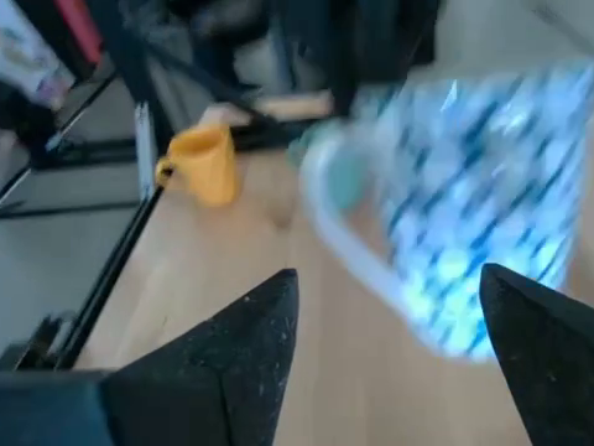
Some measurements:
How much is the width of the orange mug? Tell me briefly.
Side to side, the width of the orange mug is about 111 mm.

